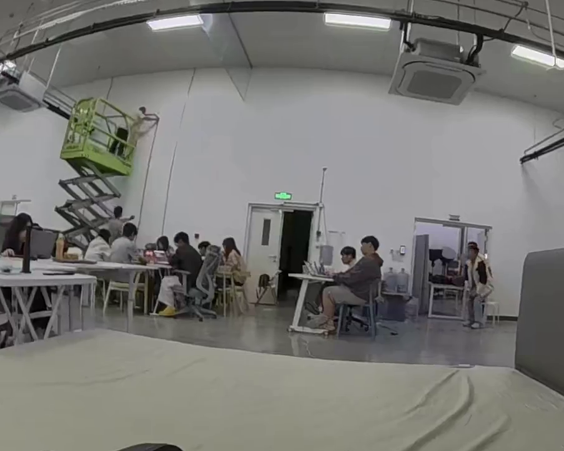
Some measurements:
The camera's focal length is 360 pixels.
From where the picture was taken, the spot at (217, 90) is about 7.95 m away.
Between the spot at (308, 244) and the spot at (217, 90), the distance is 4.13 m.
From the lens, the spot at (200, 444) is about 0.62 m away.
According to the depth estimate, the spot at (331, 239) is 7.06 m from the camera.
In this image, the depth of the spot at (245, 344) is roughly 3.59 m.
